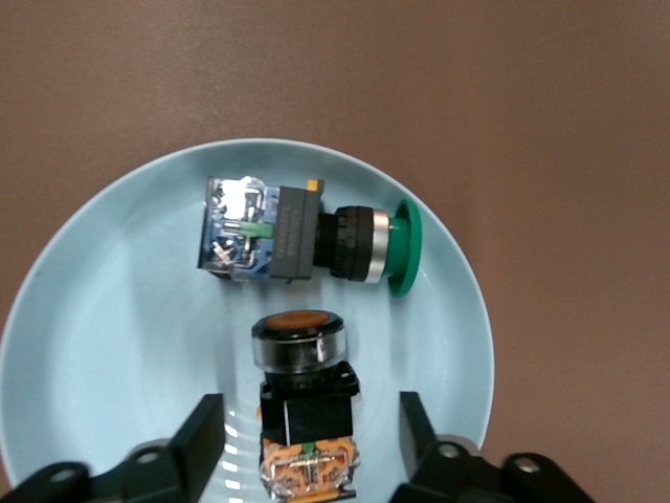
If the end effector should aim straight at the green switch at (304, 234), what in-plane move is needed?
Answer:
left: 0.2 cm, up: 7.1 cm
Left/right offset of the orange switch at (304, 403) with respect to the end effector?
Answer:
left: 0.2 cm
